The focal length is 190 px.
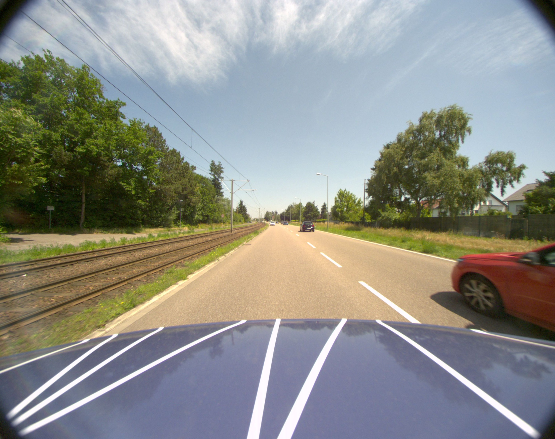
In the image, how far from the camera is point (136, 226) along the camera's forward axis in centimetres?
2746

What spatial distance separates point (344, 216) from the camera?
56.4m

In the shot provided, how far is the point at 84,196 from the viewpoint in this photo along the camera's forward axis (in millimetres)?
21982

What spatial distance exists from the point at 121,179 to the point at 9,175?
363 inches

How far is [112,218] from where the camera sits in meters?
24.6

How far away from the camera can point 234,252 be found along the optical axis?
35.1 feet

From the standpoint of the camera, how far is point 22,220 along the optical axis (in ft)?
65.5

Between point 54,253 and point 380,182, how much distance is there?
93.0 ft

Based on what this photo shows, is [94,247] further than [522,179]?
No

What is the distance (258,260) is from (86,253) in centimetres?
905

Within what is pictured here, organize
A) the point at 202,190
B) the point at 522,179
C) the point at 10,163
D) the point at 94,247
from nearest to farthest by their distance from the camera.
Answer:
1. the point at 94,247
2. the point at 10,163
3. the point at 522,179
4. the point at 202,190

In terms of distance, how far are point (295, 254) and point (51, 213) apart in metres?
27.8

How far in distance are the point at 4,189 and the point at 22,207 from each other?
1144 centimetres

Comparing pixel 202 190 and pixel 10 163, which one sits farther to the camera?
pixel 202 190

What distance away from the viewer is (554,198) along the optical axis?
46.5 ft

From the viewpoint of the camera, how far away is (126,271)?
6.71 m

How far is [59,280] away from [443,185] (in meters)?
27.5

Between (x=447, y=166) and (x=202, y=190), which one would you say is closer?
(x=447, y=166)

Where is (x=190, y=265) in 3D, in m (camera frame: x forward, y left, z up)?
(7.31, 3.31, -1.65)

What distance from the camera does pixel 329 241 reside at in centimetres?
1513

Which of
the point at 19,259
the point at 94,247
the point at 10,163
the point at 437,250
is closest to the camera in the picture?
the point at 19,259

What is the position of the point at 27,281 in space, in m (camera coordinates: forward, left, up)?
(5.55, 7.17, -1.71)

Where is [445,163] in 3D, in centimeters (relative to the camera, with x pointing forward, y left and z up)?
(2009, -1717, 595)
